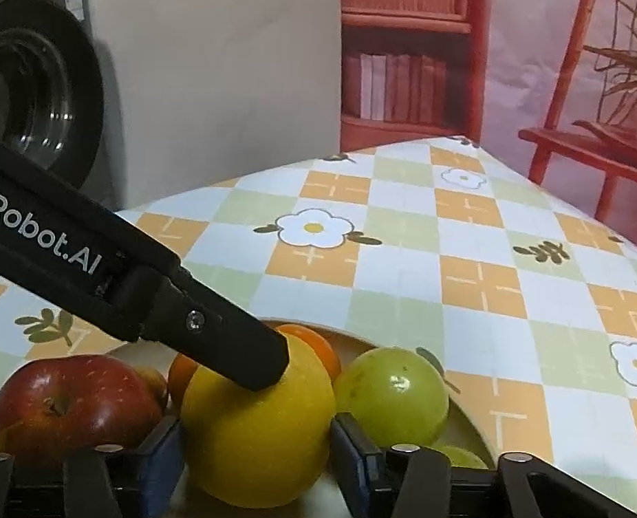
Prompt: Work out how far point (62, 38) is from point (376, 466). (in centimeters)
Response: Approx. 109.7 cm

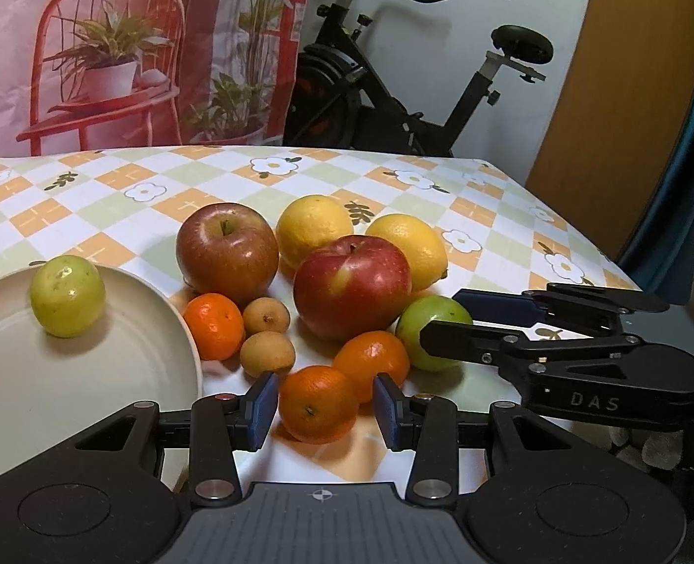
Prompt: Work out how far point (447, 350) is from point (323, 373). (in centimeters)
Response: Approx. 6.6 cm

